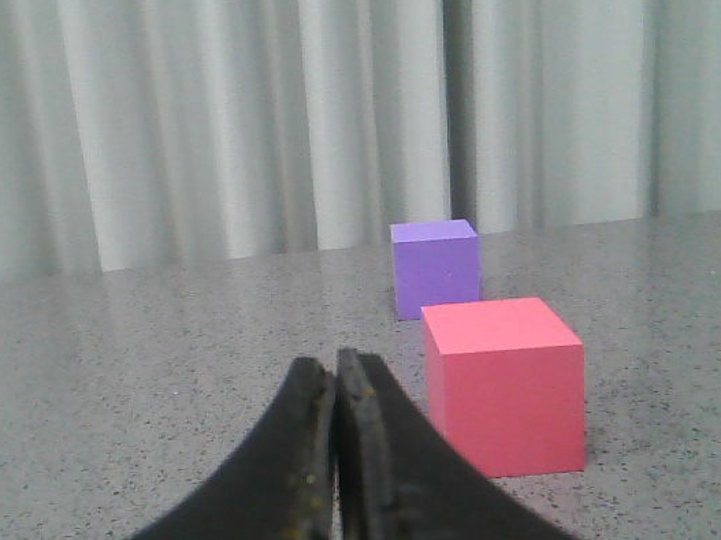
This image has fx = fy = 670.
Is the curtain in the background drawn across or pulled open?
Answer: The curtain is drawn across the background.
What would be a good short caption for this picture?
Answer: Pink and purple blocks on a speckled surface
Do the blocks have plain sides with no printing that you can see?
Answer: Yes, they look plain.
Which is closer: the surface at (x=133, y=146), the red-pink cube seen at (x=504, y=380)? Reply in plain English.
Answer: When the surface at (x=133, y=146) and the red-pink cube seen at (x=504, y=380) are compared by distance to the camera, the closer is the red-pink cube seen at (x=504, y=380).
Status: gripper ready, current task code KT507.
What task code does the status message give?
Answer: The current task code is KT507.
